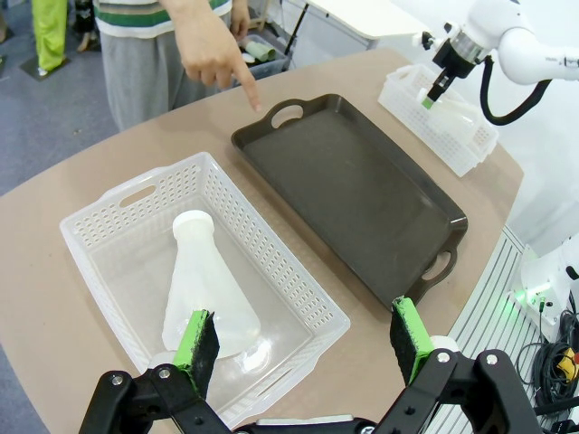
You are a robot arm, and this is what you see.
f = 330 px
Input: Which one's further back, the spot at pixel (411, 82) or the spot at pixel (185, 237)?
Output: the spot at pixel (411, 82)
Input: camera to the spot at pixel (315, 99) distance pls
[centimeters] No need to be exact.
Output: about 62 cm
Input: What is the distance between the camera and the spot at pixel (351, 272) (centimeters)? No need to be exact.
Output: about 47 cm
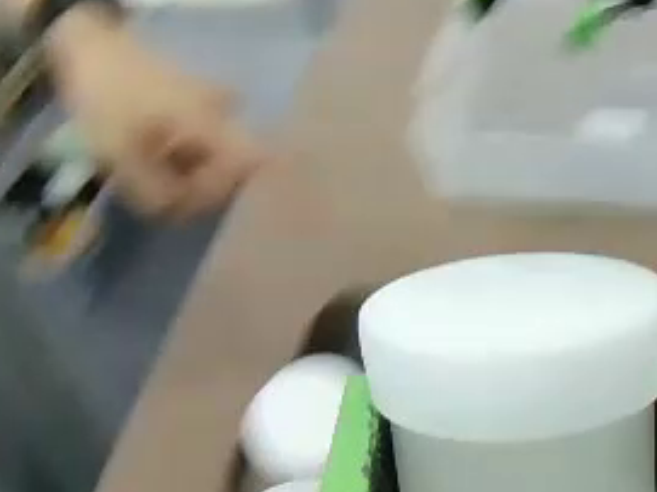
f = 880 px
Input: Which one's further back, the spot at pixel (54, 190) or the spot at pixel (345, 86)?
Output: the spot at pixel (54, 190)
Input: camera to the spot at pixel (246, 401) distance pls
[centimeters] No need to be exact.
Output: about 62 cm
Input: What is the distance between the camera and the spot at pixel (280, 396) (centimeters)? No need to be exact.
Output: about 40 cm
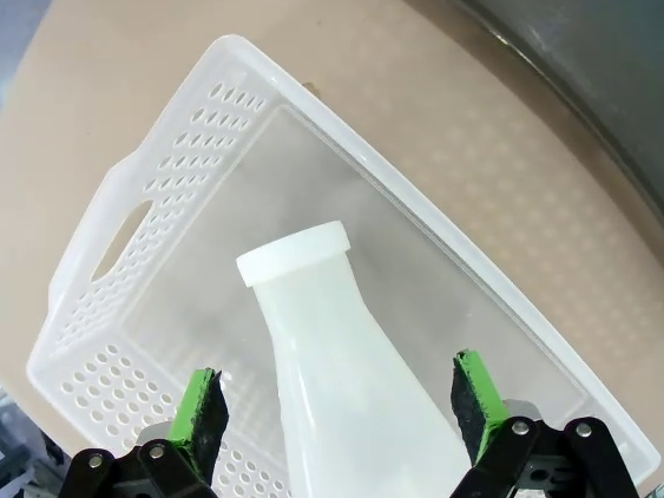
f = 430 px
Input: Which one's further back, the spot at pixel (642, 77) or the spot at pixel (24, 450)?
Output: the spot at pixel (24, 450)
Input: camera to the spot at pixel (116, 427) distance pls
[centimeters] No need to be exact.
Output: about 21 cm
Input: What is the distance between the camera and the spot at pixel (256, 175) (centimeters)? No need to be exact.
Output: about 22 cm
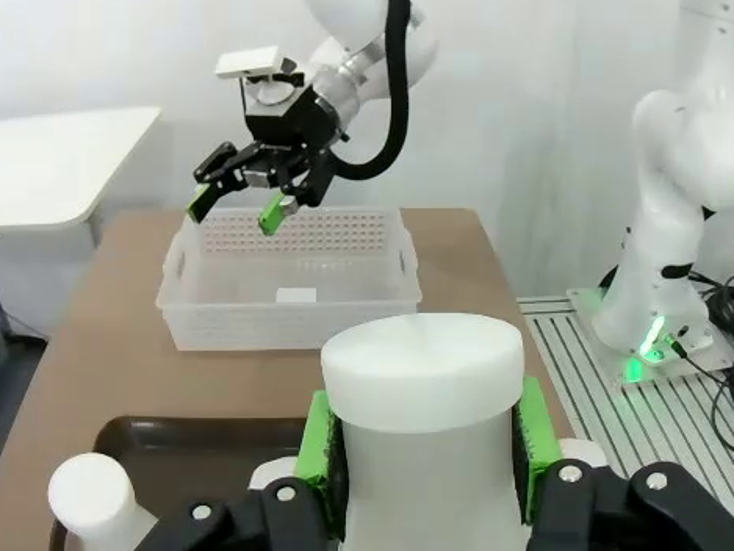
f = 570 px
Input: Which one's further back, the spot at pixel (160, 370) or the spot at pixel (485, 122)?
Output: the spot at pixel (485, 122)
Input: camera to the spot at pixel (401, 230) distance pls
[centimeters] No need to be exact.
Output: about 71 cm
Input: What is the distance between the camera and the spot at pixel (17, 357) (centimeters)? No need to be exact.
Output: about 175 cm
